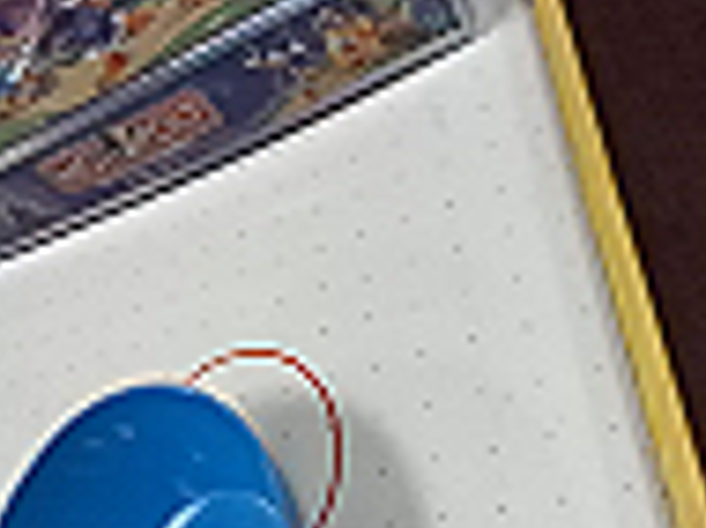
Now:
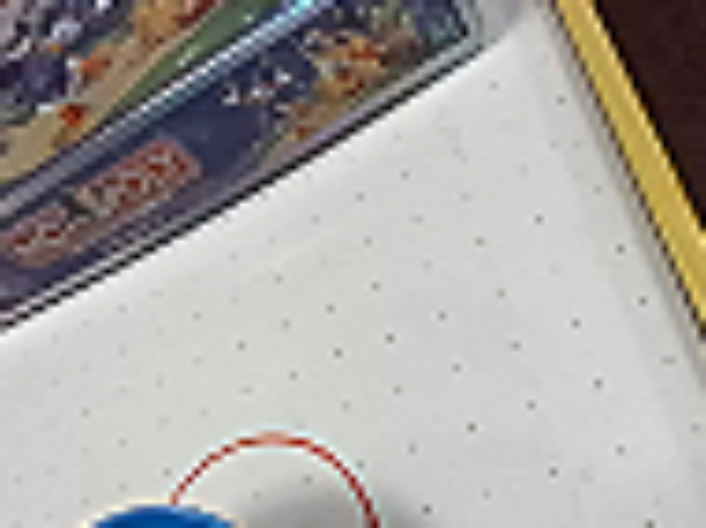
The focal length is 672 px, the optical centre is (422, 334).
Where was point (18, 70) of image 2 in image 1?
[70, 18]
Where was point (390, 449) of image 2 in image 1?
[355, 368]
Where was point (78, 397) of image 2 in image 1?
[97, 308]
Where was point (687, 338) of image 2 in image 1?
[599, 297]
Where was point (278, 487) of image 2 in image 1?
[260, 393]
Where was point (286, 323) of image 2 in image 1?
[281, 259]
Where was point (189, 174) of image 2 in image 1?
[211, 123]
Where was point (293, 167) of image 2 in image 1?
[301, 126]
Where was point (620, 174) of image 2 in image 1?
[569, 158]
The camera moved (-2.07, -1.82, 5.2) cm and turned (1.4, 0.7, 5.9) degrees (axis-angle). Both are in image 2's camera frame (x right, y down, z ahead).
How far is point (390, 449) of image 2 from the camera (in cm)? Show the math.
Match in image 1: (355, 368)
Lens distortion: small
Corrected for the turn = (355, 368) rotated by (-1.4, -0.7, -5.9) degrees = (351, 392)
Disparity in y = 392 − 449 = -57 px
Pixels from centre = 392 − 334 = 58 px
Depth = (focal length × move down − pixels from centre × move ahead) ÷ disparity = (672 × (-1.82) − 58 × 5.2) ÷ (-57) = (-1223.04 − 301.6) ÷ (-57) = -1524.64 ÷ (-57) = 26.7 cm
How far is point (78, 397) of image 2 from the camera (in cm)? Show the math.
Match in image 1: (97, 308)
Lens distortion: small
Corrected for the turn = (97, 308) rotated by (-1.4, -0.7, -5.9) degrees = (87, 358)
Disparity in y = 358 − 397 = -39 px
Pixels from centre = 358 − 334 = 24 px
Depth = (focal length × move down − pixels from centre × move ahead) ÷ disparity = (672 × (-1.82) − 24 × 5.2) ÷ (-39) = (-1223.04 − 124.8) ÷ (-39) = -1347.84 ÷ (-39) = 34.6 cm
